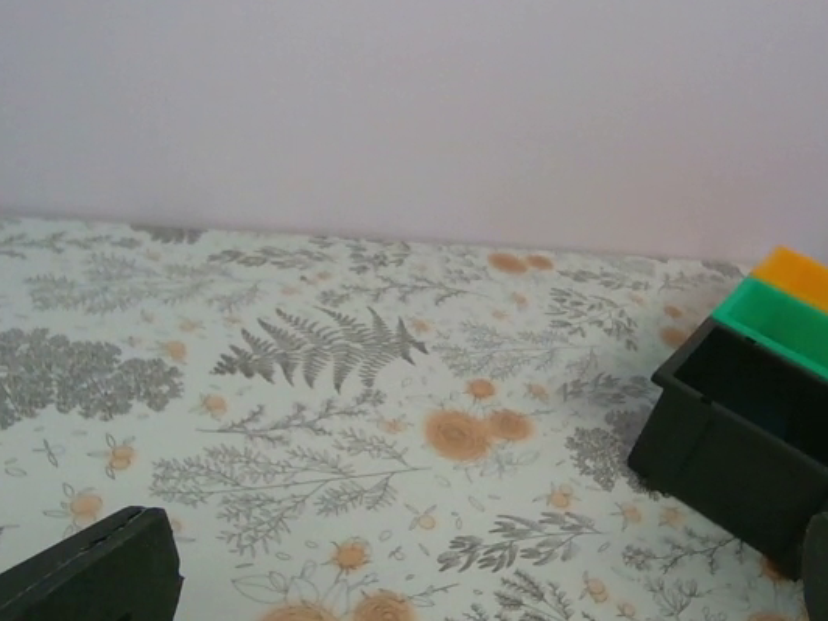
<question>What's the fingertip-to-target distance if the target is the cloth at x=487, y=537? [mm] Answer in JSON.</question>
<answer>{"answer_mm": 299}</answer>
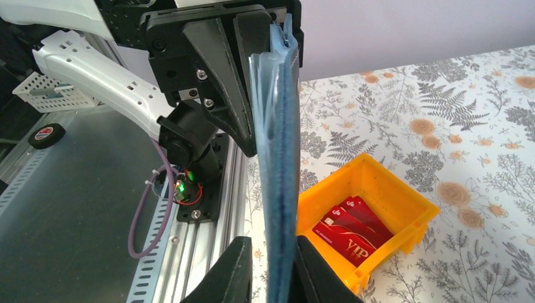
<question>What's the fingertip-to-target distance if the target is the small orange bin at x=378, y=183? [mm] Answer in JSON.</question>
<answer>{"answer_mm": 313}</answer>
